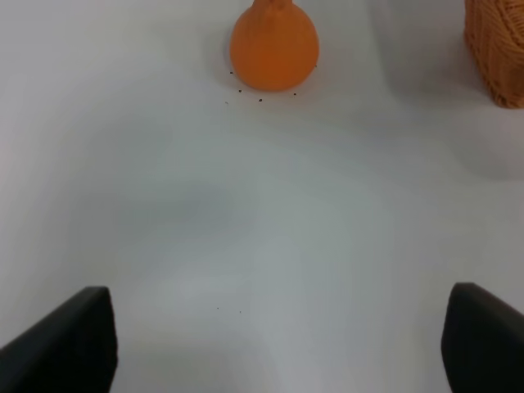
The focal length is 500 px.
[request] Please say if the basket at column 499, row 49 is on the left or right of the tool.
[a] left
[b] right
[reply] [b]
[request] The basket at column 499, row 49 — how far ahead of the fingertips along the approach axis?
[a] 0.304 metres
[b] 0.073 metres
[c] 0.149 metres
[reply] [a]
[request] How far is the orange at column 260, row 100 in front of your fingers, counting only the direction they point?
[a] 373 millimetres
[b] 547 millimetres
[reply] [a]
